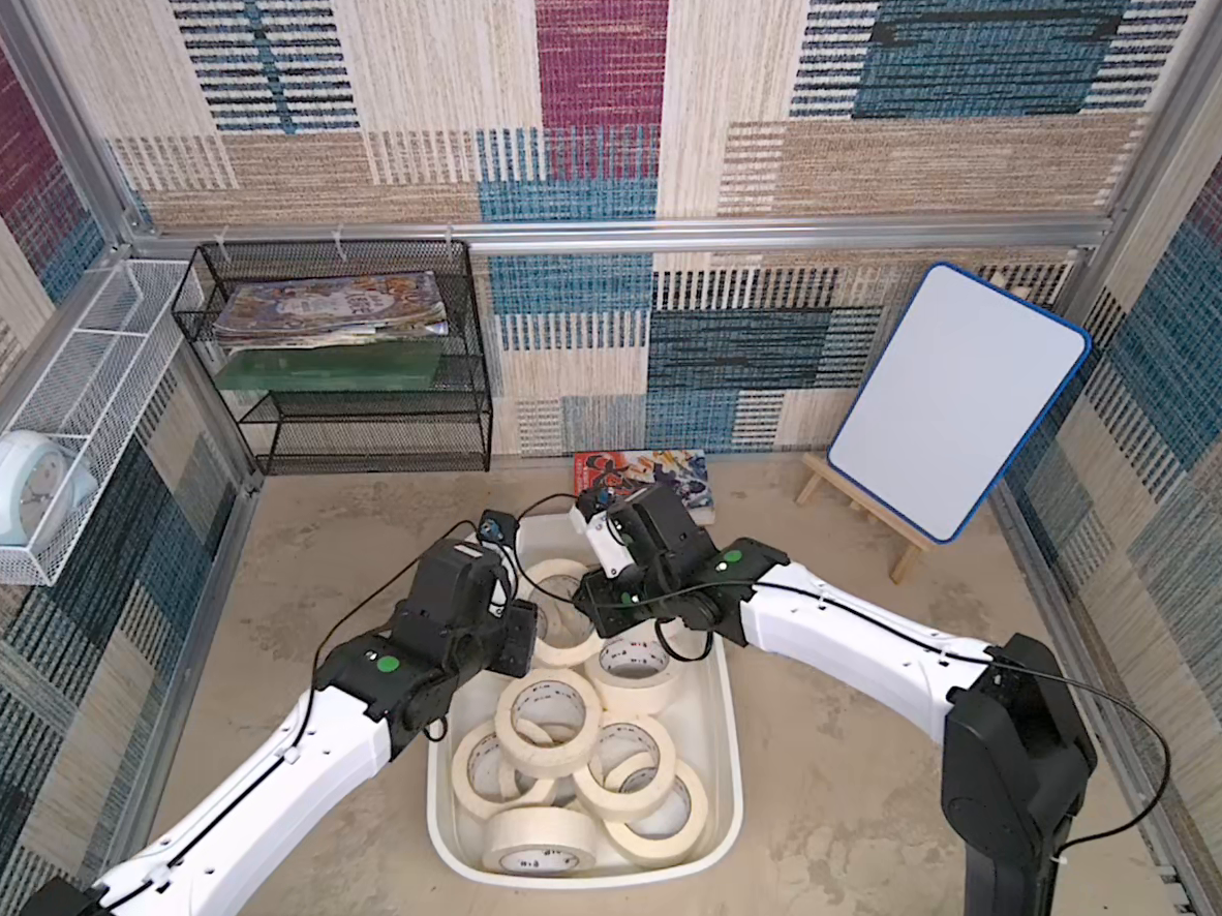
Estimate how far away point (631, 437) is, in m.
1.260
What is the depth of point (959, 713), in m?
0.489
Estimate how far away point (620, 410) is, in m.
1.215
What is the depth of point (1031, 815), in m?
0.493
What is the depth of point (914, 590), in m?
1.074
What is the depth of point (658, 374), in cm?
116.6
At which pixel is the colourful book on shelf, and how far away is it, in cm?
(387, 304), 87.8 cm
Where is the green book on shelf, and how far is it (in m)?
(389, 364), 1.041 m
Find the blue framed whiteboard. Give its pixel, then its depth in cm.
(965, 367), 87.7 cm
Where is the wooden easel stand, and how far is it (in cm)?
(844, 488), 108.8 cm
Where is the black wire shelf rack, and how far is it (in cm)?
(370, 348), 82.9 cm
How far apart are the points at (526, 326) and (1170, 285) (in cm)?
77.9
